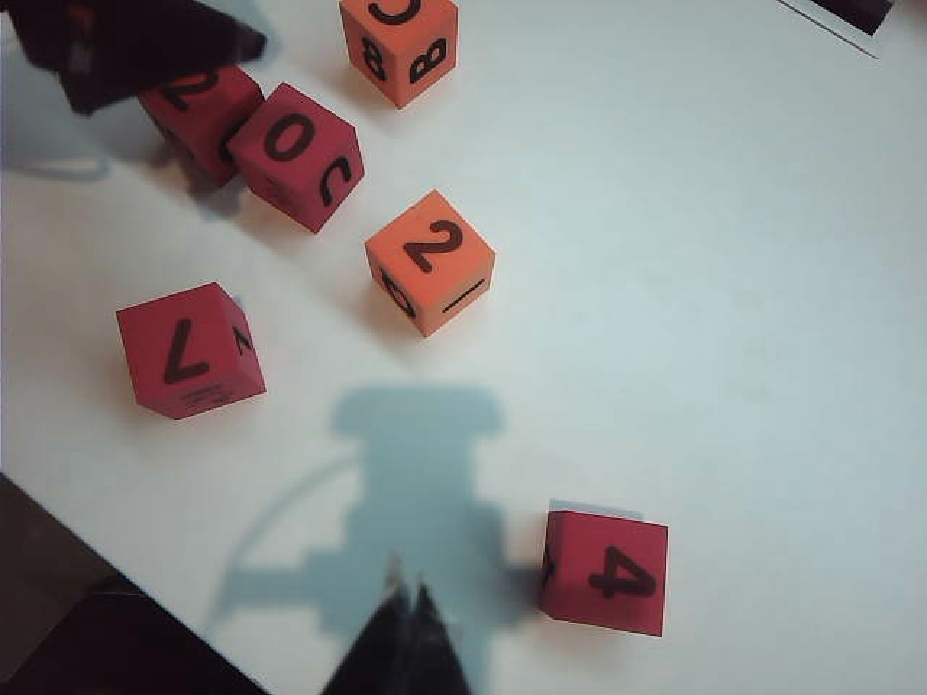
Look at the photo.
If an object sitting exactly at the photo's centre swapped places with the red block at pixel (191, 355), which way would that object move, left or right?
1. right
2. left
2.

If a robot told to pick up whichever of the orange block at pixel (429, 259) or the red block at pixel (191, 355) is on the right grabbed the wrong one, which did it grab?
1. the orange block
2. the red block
2.

